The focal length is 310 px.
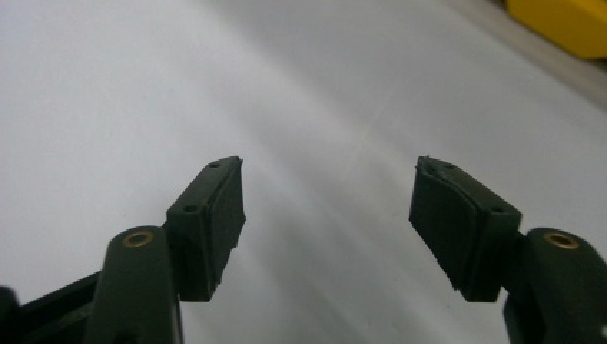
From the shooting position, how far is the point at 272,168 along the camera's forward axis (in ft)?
0.452

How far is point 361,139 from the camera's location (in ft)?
0.489

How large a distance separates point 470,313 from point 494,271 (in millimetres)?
65

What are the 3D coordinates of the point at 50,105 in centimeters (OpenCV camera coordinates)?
(-11.2, -3.0, 13.8)

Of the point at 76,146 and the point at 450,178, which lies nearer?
the point at 450,178

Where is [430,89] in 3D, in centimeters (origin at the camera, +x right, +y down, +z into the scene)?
(6.8, -4.4, 16.6)

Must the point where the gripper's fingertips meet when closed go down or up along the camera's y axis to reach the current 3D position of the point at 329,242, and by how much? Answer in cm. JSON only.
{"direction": "down", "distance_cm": 2.3}

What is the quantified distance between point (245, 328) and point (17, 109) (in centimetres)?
13.5

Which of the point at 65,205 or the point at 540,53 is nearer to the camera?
the point at 65,205

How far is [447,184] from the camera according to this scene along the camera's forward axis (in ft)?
0.266

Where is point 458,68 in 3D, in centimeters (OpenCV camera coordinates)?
(8.8, -5.8, 17.4)

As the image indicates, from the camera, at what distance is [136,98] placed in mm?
144

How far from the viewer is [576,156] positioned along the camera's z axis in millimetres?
159

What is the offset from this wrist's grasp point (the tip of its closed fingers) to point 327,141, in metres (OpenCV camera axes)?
(0.003, -0.021, 0.034)

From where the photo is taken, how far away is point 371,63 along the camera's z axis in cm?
16.9

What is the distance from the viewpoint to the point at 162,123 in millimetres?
140

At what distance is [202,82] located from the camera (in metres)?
0.152

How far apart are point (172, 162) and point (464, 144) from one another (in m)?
0.139

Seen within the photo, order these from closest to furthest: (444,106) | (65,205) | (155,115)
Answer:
(65,205), (155,115), (444,106)

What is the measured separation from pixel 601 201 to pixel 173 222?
19.1 cm

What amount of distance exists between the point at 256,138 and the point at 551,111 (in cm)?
16.1

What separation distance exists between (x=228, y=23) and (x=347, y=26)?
2.62 inches

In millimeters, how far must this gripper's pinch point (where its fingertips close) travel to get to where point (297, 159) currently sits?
33

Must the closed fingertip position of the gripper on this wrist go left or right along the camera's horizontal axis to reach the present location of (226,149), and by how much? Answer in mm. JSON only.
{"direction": "left", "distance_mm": 43}

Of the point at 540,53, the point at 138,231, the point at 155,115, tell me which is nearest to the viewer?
the point at 138,231

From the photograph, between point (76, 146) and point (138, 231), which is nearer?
point (138, 231)

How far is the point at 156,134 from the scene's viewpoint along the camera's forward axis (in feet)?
0.453
